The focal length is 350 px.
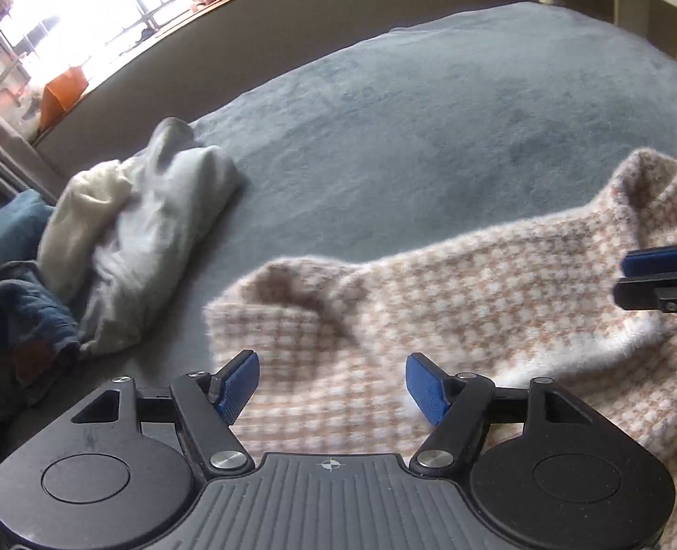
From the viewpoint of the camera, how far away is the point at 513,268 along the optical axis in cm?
20.1

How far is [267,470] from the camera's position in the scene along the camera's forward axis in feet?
0.199

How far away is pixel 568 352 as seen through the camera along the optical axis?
0.552ft

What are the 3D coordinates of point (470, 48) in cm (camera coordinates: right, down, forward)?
(21.1, -36.0, 44.2)

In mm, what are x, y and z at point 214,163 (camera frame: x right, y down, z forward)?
(-157, -141, 410)

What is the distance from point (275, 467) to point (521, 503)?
0.049 meters

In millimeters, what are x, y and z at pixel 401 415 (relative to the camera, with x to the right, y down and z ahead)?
(37, 83, 193)

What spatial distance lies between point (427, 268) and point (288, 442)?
14.1 cm

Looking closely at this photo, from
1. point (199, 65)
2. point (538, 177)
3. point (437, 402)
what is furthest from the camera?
point (199, 65)

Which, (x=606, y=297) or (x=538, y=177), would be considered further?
(x=538, y=177)

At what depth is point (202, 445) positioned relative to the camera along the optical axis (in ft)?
0.217

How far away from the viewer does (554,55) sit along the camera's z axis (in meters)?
0.380

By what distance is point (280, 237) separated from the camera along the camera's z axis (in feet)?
1.119

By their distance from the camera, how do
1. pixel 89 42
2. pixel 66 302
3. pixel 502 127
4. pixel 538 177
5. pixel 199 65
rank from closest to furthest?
pixel 538 177 → pixel 502 127 → pixel 66 302 → pixel 199 65 → pixel 89 42

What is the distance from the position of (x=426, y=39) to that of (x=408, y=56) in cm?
7.5

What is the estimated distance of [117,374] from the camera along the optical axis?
1.043 ft

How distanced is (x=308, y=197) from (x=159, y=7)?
1.803 m

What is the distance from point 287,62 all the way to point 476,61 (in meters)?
0.920

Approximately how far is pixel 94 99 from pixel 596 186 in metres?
1.465

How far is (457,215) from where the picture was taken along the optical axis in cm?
28.9

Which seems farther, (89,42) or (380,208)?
(89,42)

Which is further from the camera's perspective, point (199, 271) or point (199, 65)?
point (199, 65)

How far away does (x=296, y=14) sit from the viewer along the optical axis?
3.206 feet
